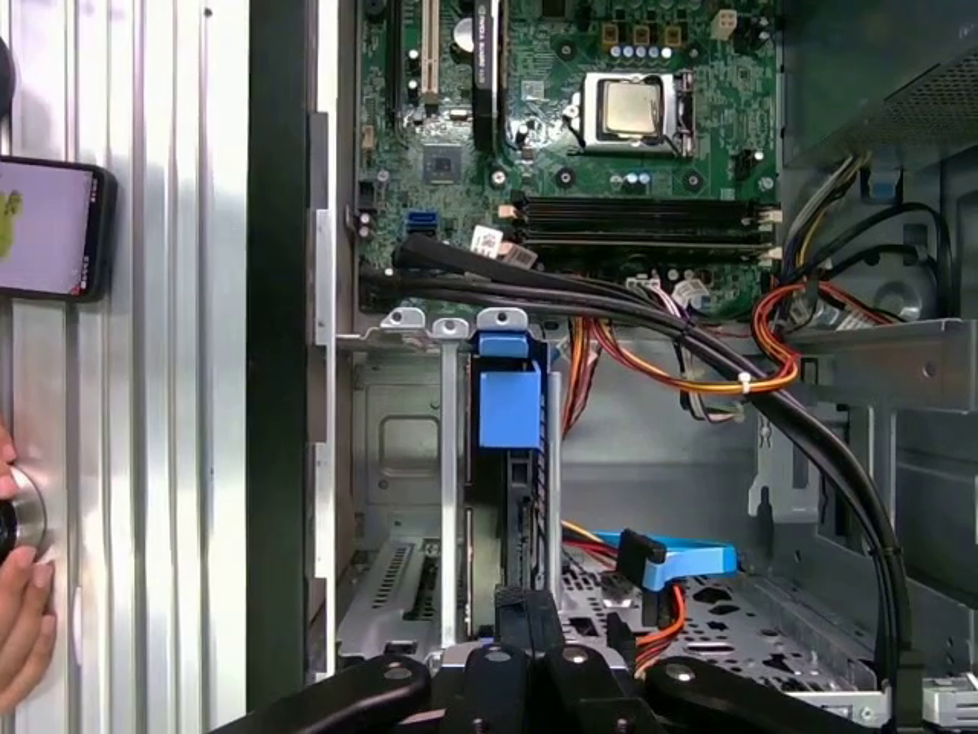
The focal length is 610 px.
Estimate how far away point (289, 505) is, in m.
0.19
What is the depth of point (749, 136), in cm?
35.1
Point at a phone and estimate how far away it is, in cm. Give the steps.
Pixel: (54, 228)
Edge pixels: (50, 299), (59, 163)
Apparent size = sqrt((59 - 50)^2 + (299 - 163)^2) = 136 px
Actual size: about 7.8 cm
Depth = focal length * actual size / apparent size = 610 * 7.8 / 136 = 35.0 cm
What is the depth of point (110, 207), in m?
0.35
